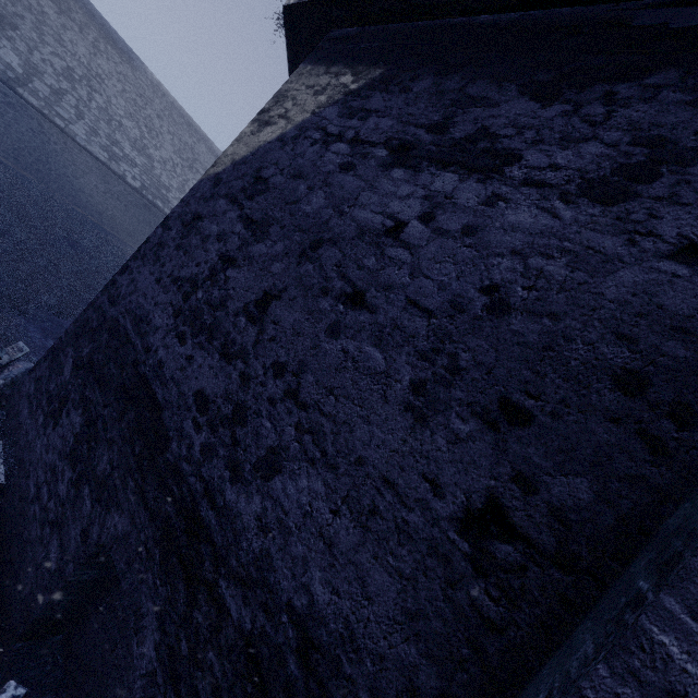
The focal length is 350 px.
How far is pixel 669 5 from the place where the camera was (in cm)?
244

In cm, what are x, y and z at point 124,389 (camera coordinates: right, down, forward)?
(-238, 43, 371)

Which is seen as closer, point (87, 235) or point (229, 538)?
point (229, 538)

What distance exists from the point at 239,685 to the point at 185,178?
91.1 feet

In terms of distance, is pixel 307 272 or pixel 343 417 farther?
pixel 307 272

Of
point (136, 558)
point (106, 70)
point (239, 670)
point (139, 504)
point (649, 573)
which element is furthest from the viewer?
point (106, 70)

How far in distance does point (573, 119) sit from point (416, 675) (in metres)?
3.45

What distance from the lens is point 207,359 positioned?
3.25 m

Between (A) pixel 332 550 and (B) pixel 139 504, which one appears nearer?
(A) pixel 332 550

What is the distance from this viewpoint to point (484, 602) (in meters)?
1.62

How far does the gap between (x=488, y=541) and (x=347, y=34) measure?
616cm

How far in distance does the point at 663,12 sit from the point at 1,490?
7.67m

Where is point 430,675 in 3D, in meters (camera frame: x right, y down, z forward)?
(0.38, 1.51, 1.61)

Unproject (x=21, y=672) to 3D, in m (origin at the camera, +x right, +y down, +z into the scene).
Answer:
(-2.75, 2.72, 2.93)

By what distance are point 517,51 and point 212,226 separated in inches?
140

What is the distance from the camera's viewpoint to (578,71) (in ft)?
8.46

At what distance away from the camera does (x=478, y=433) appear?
75.3 inches

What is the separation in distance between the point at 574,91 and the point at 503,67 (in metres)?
0.79

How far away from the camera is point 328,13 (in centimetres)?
460

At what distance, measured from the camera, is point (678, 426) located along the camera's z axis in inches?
60.6

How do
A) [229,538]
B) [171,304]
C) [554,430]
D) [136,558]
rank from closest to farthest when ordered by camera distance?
[554,430] → [229,538] → [136,558] → [171,304]

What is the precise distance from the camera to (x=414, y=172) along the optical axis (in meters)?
2.96

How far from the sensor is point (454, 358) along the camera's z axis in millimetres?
2139
